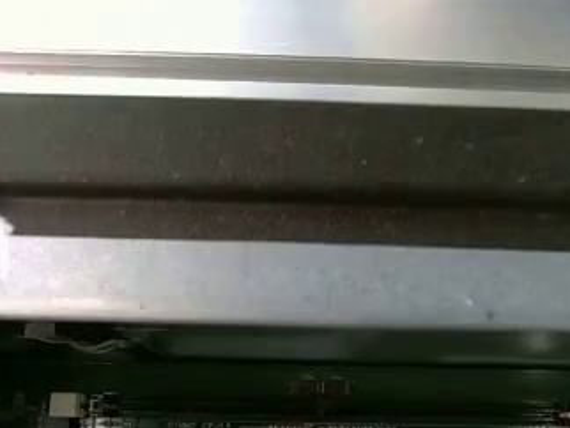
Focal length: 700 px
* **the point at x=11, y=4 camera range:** 26.4 cm
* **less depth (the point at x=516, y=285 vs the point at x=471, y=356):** the point at x=516, y=285
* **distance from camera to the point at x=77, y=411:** 18.3 cm
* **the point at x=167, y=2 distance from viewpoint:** 26.6 cm
